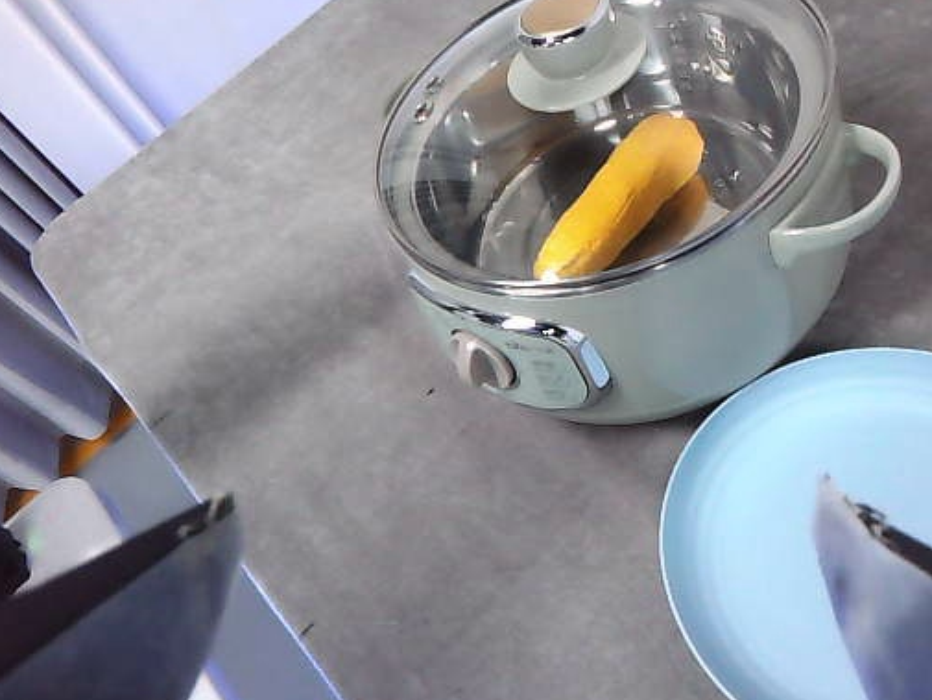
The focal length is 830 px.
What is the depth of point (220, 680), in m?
0.458
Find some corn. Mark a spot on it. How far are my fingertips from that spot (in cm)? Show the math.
Where the fingertips would meet: pixel (534, 516), depth ~ 13.4 cm
Corn: pixel (622, 193), depth ~ 46.2 cm
Ahead = object depth - fingertip depth = 46.2 - 13.4 = 32.8 cm
Right of the fingertips ~ 4.9 cm
Down from the fingertips ~ -11.6 cm
Total distance = sqrt(ahead**2 + right**2 + down**2) = sqrt(32.8**2 + 4.9**2 + (-11.6)**2) = 35.1 cm
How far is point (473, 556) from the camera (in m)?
0.458
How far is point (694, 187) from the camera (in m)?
0.490
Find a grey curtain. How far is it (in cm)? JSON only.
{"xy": [6, 193], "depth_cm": 140.2}
